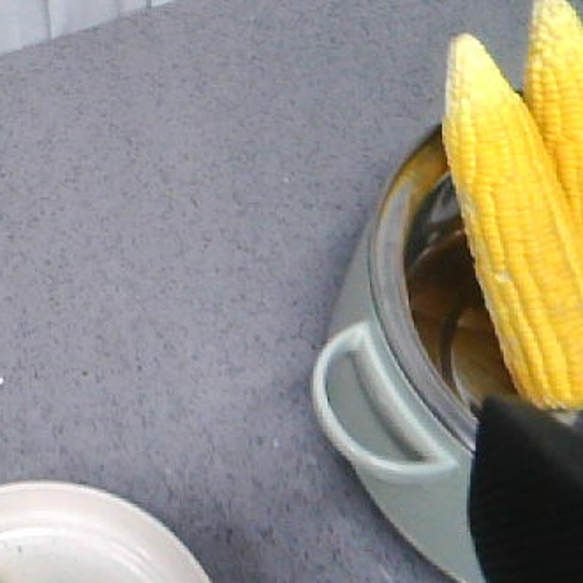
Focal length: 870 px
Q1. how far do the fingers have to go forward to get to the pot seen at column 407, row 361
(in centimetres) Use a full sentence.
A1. To be level with the pot seen at column 407, row 361, the gripper must still advance 21.6 centimetres.

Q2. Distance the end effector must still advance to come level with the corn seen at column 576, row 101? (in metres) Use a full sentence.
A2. Along the gripper's pointing direction, the corn seen at column 576, row 101 lies ahead of the fingertips by 0.299 metres.

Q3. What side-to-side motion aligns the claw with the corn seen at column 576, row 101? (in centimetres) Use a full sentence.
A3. The side offset from the fingertips to the corn seen at column 576, row 101 works out to 18.2 centimetres right.

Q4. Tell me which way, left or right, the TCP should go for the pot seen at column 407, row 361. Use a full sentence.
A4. The lateral correction needed for the pot seen at column 407, row 361 is to the right.

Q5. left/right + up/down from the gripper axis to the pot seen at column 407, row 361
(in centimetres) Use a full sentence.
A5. The sideways and vertical offset from the gripper's axis to the pot seen at column 407, row 361 is 9.2 centimetres right and 10.6 centimetres down.

